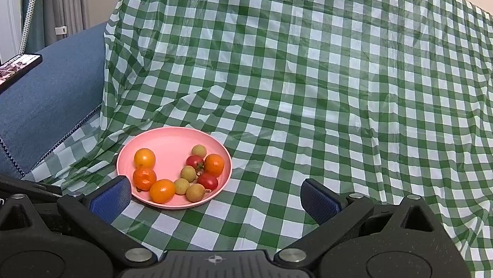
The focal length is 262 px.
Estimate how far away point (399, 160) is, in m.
0.50
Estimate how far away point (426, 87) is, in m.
0.57
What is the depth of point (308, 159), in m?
0.50
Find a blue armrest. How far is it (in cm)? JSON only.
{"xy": [44, 92], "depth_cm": 39.0}
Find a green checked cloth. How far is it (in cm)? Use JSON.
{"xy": [323, 57], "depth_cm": 65.8}
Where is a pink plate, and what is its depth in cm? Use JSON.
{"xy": [166, 140], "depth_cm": 50.6}
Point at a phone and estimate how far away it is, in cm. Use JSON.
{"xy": [6, 73], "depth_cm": 35.0}
